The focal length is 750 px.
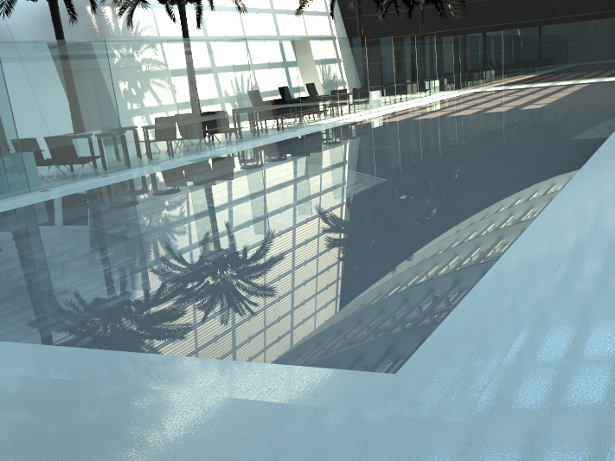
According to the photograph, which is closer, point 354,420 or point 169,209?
point 354,420

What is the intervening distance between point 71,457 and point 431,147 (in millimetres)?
12846

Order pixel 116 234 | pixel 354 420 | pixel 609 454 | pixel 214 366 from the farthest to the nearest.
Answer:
1. pixel 116 234
2. pixel 214 366
3. pixel 354 420
4. pixel 609 454

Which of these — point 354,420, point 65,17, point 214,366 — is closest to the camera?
point 354,420

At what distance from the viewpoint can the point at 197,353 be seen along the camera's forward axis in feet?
15.9

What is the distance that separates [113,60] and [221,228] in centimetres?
882

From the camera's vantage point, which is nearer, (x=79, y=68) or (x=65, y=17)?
(x=79, y=68)

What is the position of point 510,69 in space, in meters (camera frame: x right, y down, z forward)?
(10.15, -7.92, 38.86)

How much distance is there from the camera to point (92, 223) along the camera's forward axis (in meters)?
10.5

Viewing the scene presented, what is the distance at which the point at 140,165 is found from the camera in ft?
56.6

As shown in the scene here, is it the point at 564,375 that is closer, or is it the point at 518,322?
the point at 564,375

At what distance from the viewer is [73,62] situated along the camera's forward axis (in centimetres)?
1556

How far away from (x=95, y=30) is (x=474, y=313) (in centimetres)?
2344

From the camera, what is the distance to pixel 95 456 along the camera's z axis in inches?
136

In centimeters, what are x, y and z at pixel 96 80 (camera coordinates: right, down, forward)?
(-429, -301, 1611)

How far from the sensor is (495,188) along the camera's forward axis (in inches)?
388

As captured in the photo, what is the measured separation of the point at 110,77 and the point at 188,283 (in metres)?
10.9

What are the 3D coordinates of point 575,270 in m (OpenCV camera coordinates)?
(2.02, 0.30, 5.65)

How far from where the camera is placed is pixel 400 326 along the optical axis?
495 centimetres

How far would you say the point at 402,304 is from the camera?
5407 millimetres

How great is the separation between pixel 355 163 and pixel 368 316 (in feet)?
29.7

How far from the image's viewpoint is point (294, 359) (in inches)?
179

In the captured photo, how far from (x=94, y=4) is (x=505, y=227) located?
604 inches
